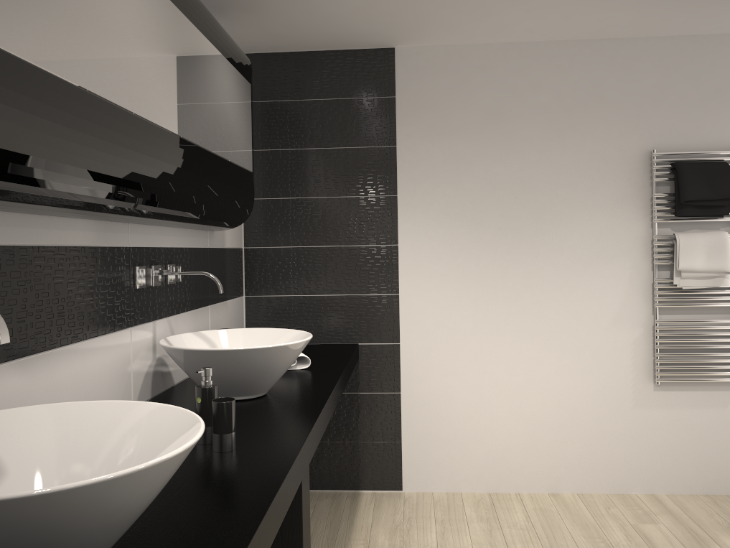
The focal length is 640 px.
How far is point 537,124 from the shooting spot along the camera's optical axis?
3.53 metres

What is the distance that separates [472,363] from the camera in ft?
11.8

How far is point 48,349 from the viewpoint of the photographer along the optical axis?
1.69 m

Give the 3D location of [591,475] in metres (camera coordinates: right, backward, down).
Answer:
(1.26, -3.58, 1.12)

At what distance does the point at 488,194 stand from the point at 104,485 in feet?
9.67

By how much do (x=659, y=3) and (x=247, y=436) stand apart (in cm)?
273

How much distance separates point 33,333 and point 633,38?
130 inches

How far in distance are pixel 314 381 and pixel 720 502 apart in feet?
7.84

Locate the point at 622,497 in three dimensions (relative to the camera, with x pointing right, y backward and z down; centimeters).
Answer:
(141, -353, 122)

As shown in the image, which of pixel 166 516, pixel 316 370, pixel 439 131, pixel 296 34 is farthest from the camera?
pixel 439 131

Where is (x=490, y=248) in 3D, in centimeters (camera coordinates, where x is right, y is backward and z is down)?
(71, -357, -15)

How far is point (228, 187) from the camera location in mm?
2524

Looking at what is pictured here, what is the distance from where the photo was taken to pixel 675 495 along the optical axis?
353 cm

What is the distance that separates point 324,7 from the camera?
9.75 feet

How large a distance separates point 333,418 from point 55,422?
2430 mm

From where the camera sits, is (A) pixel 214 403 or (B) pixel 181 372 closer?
(A) pixel 214 403

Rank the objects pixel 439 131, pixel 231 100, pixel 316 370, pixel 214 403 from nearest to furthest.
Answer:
pixel 214 403 → pixel 231 100 → pixel 316 370 → pixel 439 131

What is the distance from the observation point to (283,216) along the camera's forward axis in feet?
12.0

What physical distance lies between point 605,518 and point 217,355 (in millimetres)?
2265

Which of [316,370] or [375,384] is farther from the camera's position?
[375,384]

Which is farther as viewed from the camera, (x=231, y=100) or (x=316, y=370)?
(x=316, y=370)

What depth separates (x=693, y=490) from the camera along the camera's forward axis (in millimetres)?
3547

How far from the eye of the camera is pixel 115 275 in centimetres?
208
